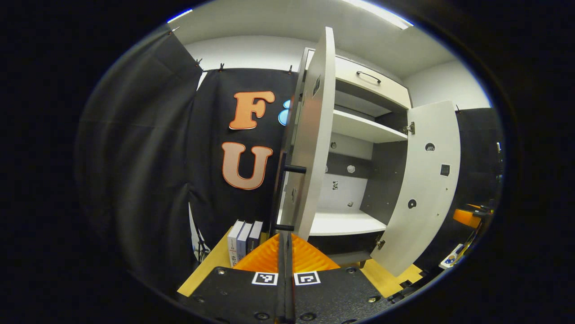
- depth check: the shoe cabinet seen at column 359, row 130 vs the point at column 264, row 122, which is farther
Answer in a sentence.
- The point at column 264, row 122 lies farther out.
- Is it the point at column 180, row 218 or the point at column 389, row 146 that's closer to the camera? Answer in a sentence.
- That's the point at column 389, row 146.
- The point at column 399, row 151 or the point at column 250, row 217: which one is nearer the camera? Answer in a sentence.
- The point at column 399, row 151 is the nearer one.
